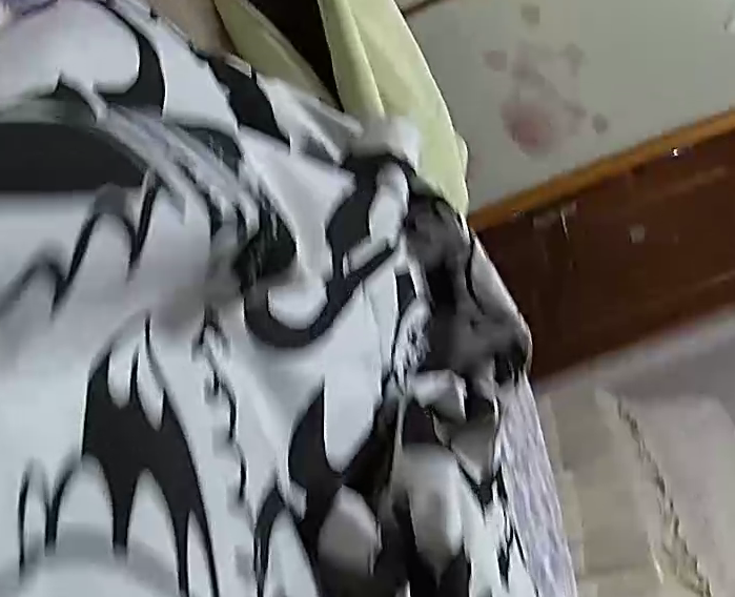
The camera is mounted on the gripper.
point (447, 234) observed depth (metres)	0.258
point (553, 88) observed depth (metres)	1.992
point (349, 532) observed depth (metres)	0.156
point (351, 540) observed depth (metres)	0.155
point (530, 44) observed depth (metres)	1.933
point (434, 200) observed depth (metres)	0.254
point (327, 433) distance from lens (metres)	0.174
